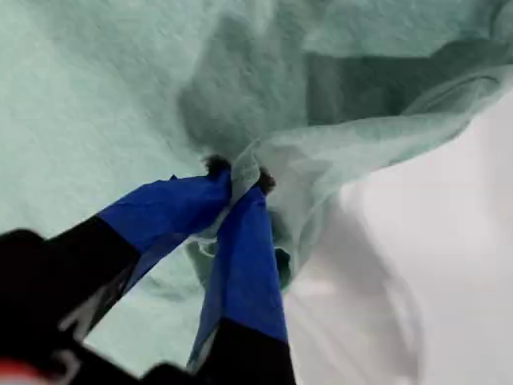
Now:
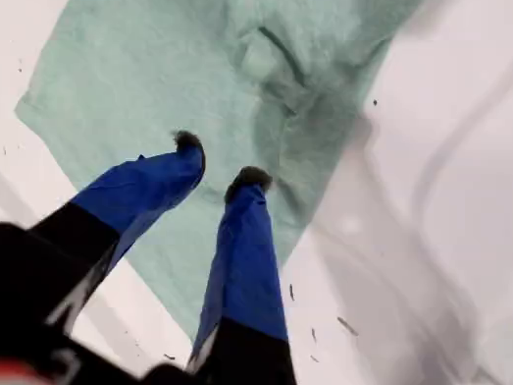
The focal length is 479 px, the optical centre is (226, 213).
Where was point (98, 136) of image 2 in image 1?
[14, 194]
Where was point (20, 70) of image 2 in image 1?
out of view
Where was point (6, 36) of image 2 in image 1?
out of view
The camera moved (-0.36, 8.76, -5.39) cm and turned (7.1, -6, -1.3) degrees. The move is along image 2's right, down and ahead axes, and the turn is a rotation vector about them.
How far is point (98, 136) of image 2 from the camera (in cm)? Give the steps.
In image 1: (14, 194)
Lens distortion: small
Without the rotation = (14, 194) rotated by (-7.1, 6, 1.3) degrees = (71, 249)
Disparity in y = 249 − 136 = 113 px
Pixels from centre = 249 − 213 = 36 px
Depth = (focal length × move down − pixels from centre × move ahead) ÷ disparity = (479 × 8.76 − 36 × (-5.39)) ÷ 113 = (4196.04 − (-194.04)) ÷ 113 = 4390.08 ÷ 113 = 38.9 cm
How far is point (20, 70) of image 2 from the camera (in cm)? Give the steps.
In image 1: out of view, so can't triangulate
Estimated depth ≈ 41.0 cm
